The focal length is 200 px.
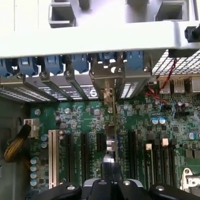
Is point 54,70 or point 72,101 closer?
point 54,70

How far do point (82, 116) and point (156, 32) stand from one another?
16.8 centimetres

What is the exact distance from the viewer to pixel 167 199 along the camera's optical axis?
0.09 metres

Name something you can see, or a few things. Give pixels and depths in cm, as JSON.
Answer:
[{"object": "motherboard", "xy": [174, 137], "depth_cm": 25.0}]

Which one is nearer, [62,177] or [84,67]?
[84,67]

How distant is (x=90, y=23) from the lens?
294 mm

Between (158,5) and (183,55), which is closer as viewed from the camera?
(183,55)

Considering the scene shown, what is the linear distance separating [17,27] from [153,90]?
228mm

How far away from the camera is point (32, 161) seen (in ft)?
0.81

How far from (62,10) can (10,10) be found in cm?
10.4

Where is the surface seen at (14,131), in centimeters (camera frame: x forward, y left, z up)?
(23.4, 10.5, -3.9)

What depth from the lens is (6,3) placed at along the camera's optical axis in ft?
1.02

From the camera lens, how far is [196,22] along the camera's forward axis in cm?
11.6

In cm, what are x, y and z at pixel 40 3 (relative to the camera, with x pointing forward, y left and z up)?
(30.9, 9.4, 15.1)

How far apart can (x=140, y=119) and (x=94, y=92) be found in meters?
0.08

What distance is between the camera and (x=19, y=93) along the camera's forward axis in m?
0.20

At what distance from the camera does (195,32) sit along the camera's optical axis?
111 mm

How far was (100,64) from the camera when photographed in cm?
15.3
